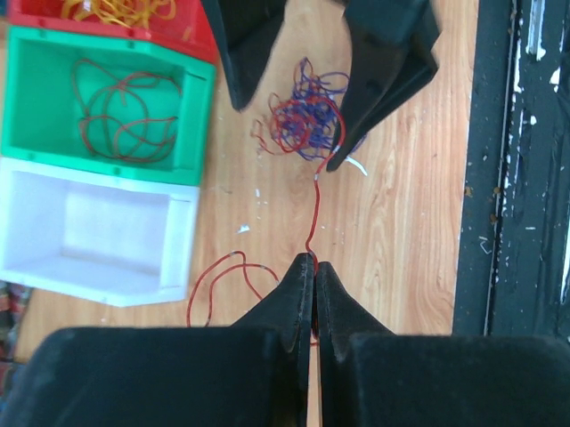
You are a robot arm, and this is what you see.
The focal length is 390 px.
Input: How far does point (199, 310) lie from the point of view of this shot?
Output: 17.4 inches.
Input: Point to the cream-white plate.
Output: I can't spot any cream-white plate.
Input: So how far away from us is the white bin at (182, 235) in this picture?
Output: 15.7 inches.
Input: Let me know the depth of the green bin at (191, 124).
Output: 15.1 inches.
